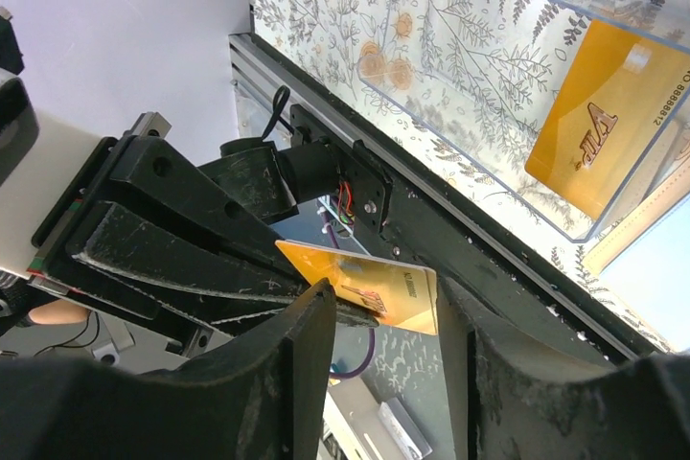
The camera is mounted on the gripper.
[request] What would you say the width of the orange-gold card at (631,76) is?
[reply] 4.9 cm.
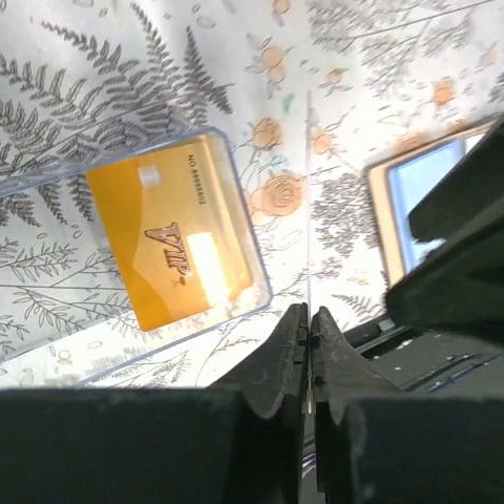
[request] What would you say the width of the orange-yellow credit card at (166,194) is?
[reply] 6.3 cm.
